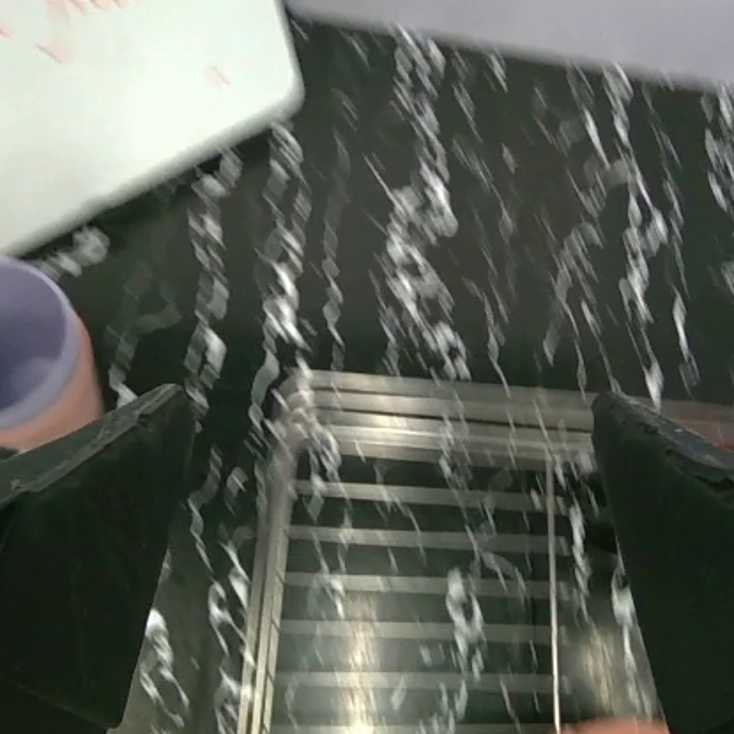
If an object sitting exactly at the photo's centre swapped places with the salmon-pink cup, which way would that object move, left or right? left
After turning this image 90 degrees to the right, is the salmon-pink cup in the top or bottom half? top
